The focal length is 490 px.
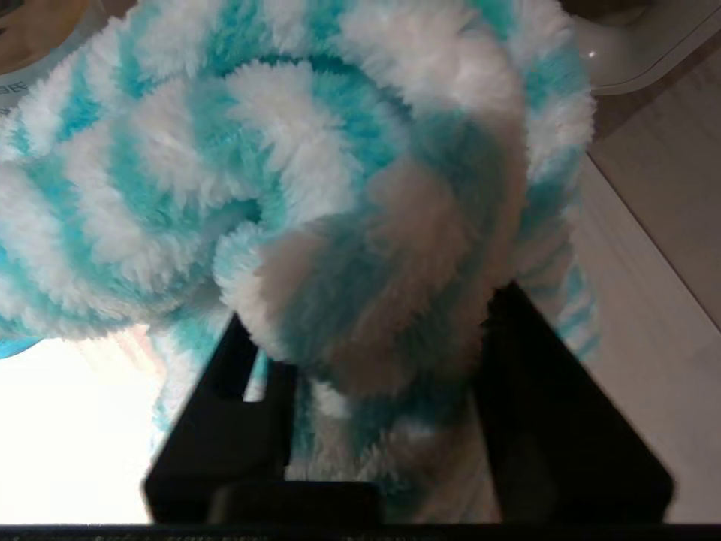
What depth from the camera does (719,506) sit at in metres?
0.23

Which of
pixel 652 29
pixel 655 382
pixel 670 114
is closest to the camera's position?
pixel 652 29

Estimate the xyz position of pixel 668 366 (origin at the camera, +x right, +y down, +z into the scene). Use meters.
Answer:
(0.151, 0.047, 0.242)

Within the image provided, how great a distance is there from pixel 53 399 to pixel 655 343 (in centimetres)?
28.8

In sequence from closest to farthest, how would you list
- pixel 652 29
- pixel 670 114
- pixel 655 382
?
pixel 652 29 → pixel 670 114 → pixel 655 382

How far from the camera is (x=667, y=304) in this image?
0.811ft

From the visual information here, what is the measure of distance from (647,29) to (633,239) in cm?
12.1

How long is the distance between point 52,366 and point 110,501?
0.216 feet

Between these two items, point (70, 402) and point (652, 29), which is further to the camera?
point (70, 402)

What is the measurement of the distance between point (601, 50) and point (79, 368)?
0.25 metres

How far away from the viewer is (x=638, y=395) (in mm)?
238

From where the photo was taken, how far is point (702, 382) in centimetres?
24.2

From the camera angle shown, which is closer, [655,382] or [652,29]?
[652,29]

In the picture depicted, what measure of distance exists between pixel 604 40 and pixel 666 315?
143 millimetres

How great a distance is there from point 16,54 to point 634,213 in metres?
0.27

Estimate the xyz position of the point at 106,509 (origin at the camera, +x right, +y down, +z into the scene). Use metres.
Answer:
(-0.111, 0.104, 0.203)

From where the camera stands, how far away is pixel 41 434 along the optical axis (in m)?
0.21

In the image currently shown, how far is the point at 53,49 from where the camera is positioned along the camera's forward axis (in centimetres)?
15.3

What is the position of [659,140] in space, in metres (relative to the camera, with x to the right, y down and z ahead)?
(0.129, -0.056, 0.212)

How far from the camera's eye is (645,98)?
0.20 m

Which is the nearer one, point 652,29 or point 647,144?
point 652,29

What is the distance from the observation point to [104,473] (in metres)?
0.21

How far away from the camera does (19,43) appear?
0.477 feet
